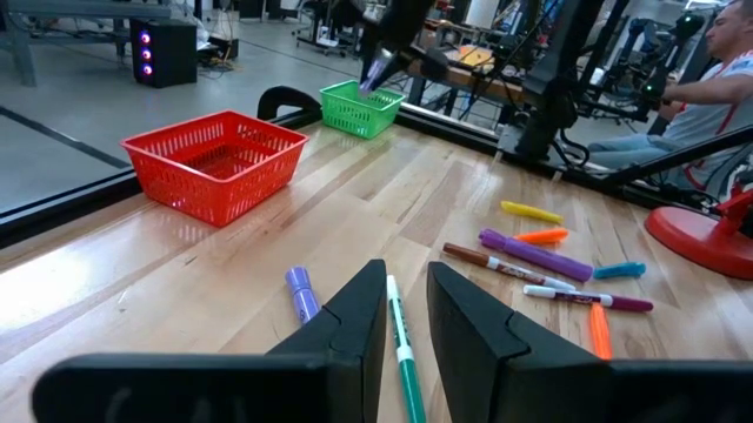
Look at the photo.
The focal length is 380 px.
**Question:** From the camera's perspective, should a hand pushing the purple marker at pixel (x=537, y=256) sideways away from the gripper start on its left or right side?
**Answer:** left

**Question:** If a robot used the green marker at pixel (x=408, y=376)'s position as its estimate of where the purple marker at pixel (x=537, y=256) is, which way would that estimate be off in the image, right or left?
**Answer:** left

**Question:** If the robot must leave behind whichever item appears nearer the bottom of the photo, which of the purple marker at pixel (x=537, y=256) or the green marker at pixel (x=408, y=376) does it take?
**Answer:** the purple marker

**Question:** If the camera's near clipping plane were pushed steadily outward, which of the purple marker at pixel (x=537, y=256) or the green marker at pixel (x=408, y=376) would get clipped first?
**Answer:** the green marker

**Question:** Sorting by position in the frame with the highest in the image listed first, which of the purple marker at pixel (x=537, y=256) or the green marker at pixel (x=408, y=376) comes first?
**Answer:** the purple marker

